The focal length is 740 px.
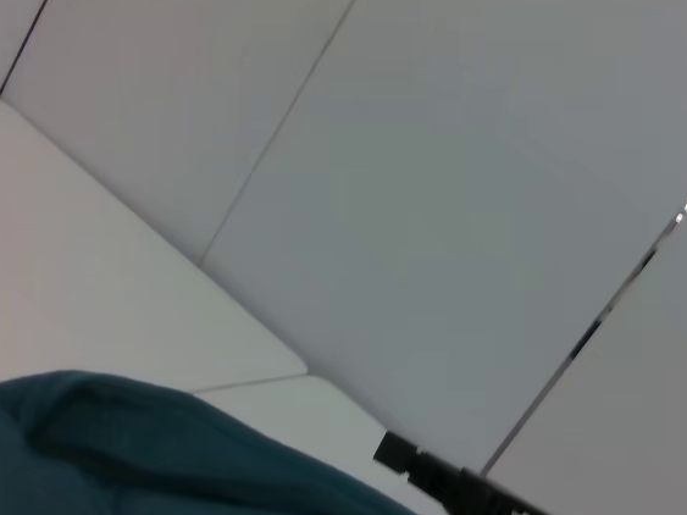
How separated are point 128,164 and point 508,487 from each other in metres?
0.562

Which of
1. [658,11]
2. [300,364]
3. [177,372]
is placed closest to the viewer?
[177,372]

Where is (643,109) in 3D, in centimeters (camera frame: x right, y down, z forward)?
(26.2, -12.9, 66.8)

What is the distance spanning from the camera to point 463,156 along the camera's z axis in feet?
2.394

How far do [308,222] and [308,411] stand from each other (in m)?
0.219

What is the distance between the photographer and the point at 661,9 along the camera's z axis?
668 millimetres

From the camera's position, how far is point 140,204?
884 mm

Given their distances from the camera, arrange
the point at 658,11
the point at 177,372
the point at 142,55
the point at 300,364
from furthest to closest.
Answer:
the point at 142,55 → the point at 300,364 → the point at 658,11 → the point at 177,372

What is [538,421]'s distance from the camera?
0.688m

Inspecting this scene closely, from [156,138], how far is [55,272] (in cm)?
30.2

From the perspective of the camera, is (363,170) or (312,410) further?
(363,170)

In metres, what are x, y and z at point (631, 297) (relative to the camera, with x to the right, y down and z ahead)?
(0.251, 0.035, 0.662)

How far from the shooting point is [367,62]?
0.776m

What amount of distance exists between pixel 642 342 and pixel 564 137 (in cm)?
19.6

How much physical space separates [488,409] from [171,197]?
0.432 metres

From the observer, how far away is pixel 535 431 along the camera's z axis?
68.9 centimetres

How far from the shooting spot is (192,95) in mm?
862

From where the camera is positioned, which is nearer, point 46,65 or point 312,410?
point 312,410

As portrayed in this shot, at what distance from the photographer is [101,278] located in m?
0.663

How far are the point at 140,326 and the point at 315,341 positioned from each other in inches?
8.51

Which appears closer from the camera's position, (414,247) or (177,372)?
(177,372)

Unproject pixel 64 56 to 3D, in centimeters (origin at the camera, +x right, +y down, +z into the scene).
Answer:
(-35.2, -25.3, 94.2)

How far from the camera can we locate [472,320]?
717 millimetres
